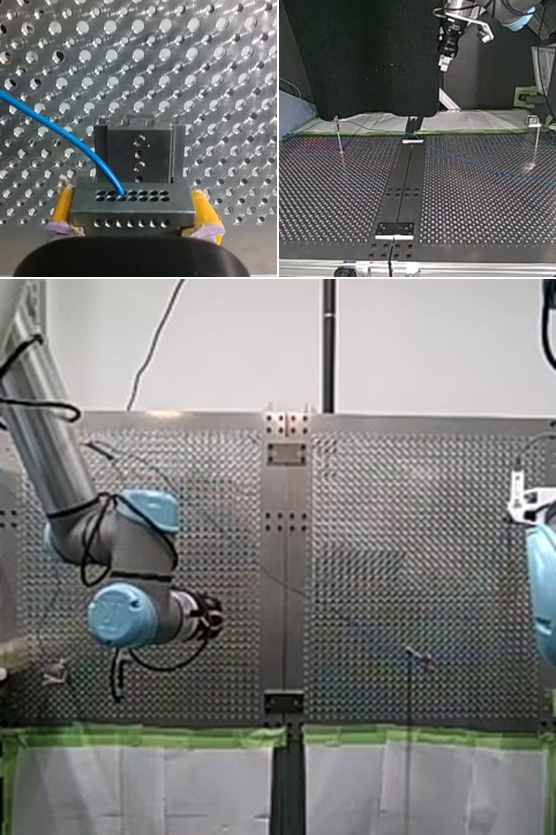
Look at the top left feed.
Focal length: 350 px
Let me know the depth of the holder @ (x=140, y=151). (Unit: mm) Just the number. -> 145
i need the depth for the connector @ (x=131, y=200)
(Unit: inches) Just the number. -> 5.0
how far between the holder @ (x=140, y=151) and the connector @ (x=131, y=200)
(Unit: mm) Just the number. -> 25
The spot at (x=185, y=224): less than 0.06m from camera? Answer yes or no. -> No
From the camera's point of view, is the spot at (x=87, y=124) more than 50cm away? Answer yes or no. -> No
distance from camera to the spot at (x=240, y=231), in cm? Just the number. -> 32.9
